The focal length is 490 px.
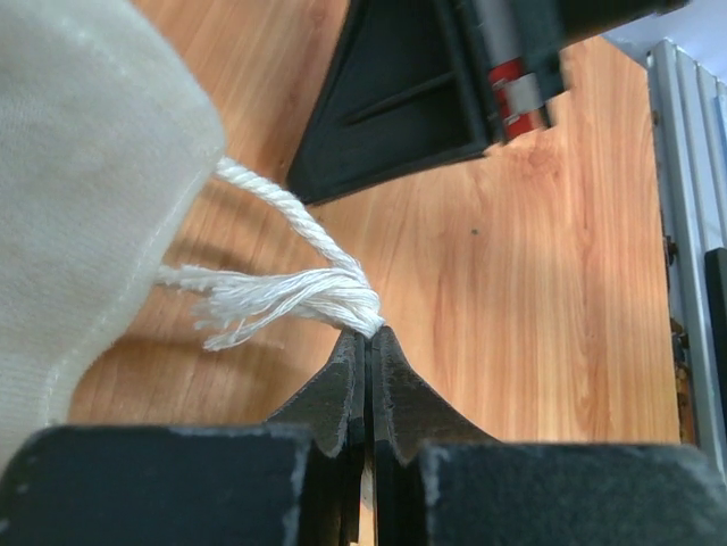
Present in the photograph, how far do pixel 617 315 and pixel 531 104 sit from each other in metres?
0.187

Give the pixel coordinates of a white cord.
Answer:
[304,290]

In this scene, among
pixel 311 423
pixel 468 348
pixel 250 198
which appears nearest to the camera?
pixel 311 423

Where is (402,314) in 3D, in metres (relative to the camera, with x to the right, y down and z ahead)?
(0.017, 0.018, 0.207)

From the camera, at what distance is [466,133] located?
0.480 feet

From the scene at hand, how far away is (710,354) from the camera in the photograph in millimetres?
305

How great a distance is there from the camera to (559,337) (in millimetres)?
246

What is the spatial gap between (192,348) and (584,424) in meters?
0.185

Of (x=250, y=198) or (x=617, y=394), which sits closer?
(x=250, y=198)

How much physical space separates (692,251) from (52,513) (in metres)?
0.397

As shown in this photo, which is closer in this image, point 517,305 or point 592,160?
point 517,305

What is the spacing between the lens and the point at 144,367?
0.514 feet

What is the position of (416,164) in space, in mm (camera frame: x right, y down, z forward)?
(17, -35, 157)

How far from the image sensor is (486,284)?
0.235 meters

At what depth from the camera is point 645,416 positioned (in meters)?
0.256

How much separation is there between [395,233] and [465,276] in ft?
0.132

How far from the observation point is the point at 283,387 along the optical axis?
0.574ft

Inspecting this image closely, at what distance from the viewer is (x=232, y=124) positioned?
7.90 inches
